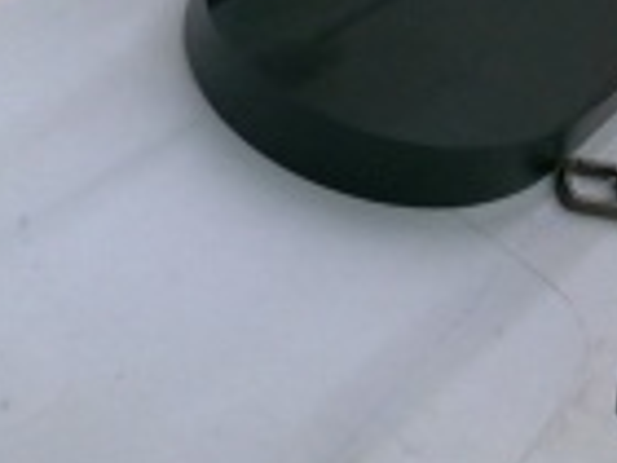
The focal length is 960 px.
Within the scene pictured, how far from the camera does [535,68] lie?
38.4cm

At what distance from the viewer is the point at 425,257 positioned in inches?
12.27

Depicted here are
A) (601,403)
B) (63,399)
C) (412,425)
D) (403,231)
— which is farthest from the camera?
(403,231)

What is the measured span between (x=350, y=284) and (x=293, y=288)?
0.018 metres

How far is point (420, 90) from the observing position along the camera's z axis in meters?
0.361

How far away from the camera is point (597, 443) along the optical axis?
11.17 inches

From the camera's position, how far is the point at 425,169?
12.23 inches

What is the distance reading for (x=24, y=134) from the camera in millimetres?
306

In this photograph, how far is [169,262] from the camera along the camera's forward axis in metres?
0.288

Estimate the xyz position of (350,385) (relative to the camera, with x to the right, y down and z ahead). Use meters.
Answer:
(0.010, 0.043, 0.275)

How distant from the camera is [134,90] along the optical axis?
1.084 feet

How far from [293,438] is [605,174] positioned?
156 mm

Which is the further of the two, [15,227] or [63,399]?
[15,227]

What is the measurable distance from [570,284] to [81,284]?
15.3 cm

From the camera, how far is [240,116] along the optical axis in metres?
0.321

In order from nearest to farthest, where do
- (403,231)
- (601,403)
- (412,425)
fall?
(412,425) → (601,403) → (403,231)

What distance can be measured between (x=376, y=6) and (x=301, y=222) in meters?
0.120

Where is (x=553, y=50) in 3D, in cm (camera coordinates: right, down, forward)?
(9.3, -7.1, 39.4)

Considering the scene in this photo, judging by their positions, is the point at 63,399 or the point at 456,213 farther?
the point at 456,213

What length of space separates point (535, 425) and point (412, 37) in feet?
0.536

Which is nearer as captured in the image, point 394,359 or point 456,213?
point 394,359

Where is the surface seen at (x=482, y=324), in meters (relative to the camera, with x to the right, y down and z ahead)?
(0.050, 0.027, 0.300)

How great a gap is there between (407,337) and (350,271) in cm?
2.7
